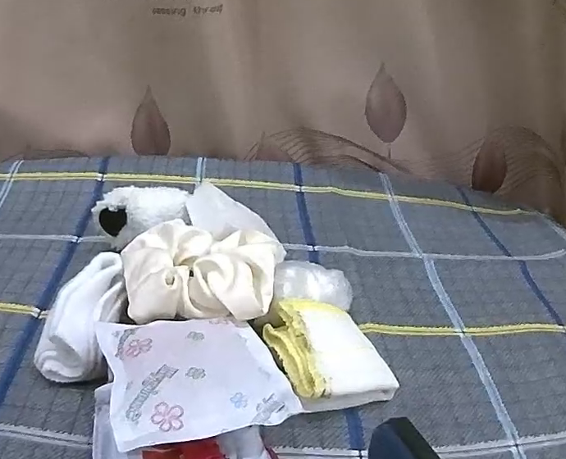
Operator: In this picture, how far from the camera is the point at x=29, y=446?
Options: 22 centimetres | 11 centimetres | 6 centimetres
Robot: 22 centimetres
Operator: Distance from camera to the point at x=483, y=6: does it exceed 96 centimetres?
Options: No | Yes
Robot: No
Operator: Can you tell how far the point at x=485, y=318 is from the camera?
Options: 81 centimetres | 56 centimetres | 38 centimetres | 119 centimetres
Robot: 38 centimetres
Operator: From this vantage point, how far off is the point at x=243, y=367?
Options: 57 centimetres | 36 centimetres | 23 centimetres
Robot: 23 centimetres
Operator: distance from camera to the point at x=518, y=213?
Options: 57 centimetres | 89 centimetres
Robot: 57 centimetres
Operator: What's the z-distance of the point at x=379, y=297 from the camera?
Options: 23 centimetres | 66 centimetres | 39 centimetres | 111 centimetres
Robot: 39 centimetres
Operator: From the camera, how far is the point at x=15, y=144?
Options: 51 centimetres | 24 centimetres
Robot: 51 centimetres
